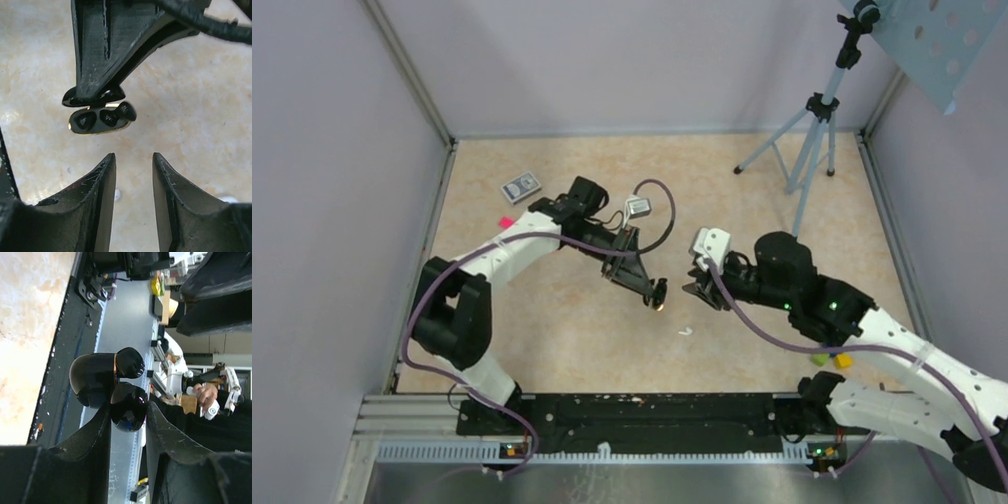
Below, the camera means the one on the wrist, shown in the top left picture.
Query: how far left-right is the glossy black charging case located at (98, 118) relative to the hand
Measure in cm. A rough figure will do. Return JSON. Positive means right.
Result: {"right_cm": -3}
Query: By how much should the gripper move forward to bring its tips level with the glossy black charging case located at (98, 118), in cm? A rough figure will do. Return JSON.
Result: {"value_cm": 5}
